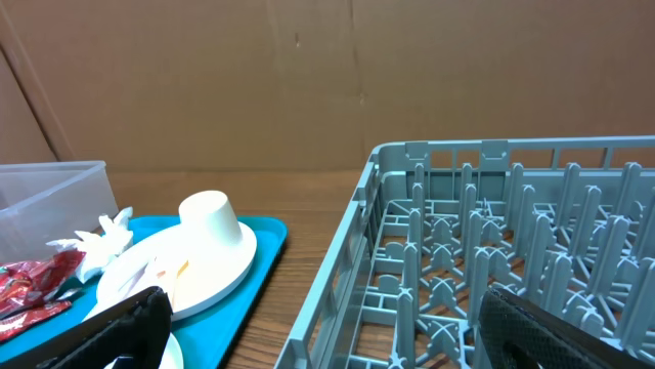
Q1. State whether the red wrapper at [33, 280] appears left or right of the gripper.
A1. Left, judging by the image.

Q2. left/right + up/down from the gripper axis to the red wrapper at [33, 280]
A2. It's 335 mm left and 186 mm down.

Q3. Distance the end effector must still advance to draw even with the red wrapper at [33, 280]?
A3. 222 mm or so.

